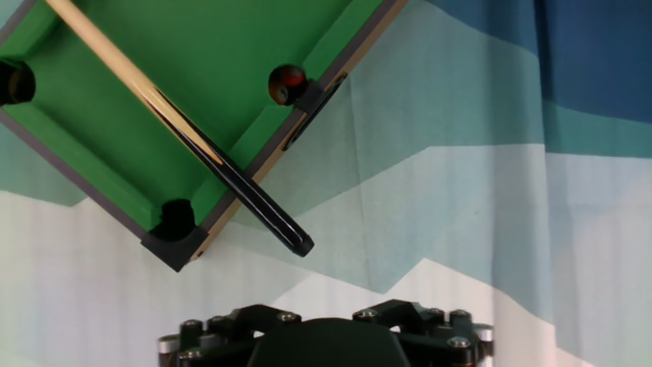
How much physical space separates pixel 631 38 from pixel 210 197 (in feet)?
1.382

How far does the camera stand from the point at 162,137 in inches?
15.31

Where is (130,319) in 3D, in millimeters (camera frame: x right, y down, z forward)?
(-193, 125, 447)

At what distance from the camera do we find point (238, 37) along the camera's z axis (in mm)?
388

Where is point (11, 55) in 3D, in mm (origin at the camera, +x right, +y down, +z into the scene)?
(-255, -108, 368)

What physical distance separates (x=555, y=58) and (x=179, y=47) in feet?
1.134

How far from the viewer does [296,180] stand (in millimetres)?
446

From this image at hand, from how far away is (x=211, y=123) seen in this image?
15.30 inches

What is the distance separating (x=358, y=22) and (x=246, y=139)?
130 mm

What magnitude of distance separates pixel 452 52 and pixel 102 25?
1.028 ft

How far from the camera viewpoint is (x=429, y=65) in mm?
444

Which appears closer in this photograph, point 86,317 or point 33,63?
point 33,63

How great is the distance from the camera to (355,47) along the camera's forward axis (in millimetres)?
373

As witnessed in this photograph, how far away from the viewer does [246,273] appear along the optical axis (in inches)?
17.61

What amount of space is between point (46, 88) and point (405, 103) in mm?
316

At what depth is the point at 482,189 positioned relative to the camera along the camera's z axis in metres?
0.447

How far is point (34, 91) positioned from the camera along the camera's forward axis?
0.388 metres

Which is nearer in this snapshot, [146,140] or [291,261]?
[146,140]

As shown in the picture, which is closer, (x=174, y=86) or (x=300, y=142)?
(x=174, y=86)

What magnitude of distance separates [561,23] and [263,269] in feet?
1.215

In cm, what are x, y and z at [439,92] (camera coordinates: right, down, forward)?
(10.6, -9.4, 44.4)
